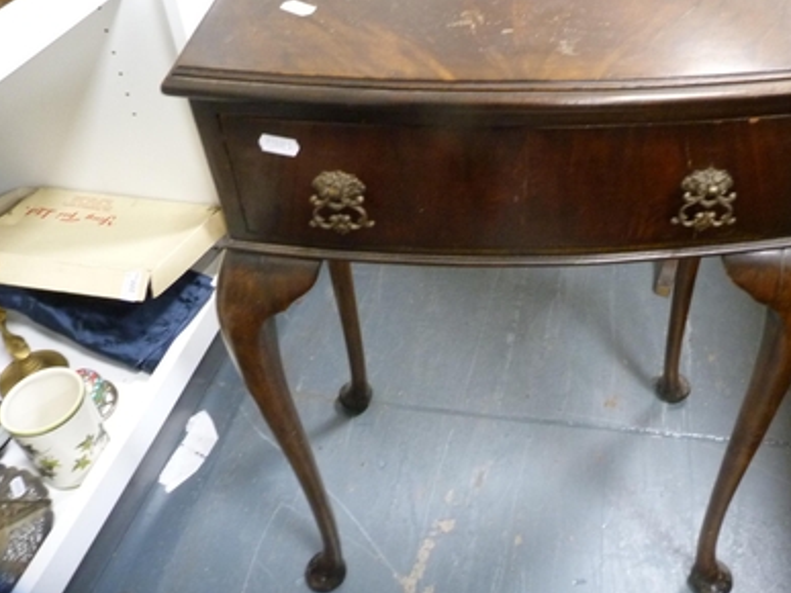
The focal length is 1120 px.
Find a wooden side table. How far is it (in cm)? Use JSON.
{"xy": [520, 121], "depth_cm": 73.0}
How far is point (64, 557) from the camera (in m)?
0.971
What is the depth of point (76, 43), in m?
1.037
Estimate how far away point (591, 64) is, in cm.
73.5
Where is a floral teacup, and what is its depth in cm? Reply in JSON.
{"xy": [56, 424], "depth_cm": 96.3}
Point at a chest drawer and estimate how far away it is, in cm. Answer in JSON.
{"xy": [524, 185], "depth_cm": 75.9}
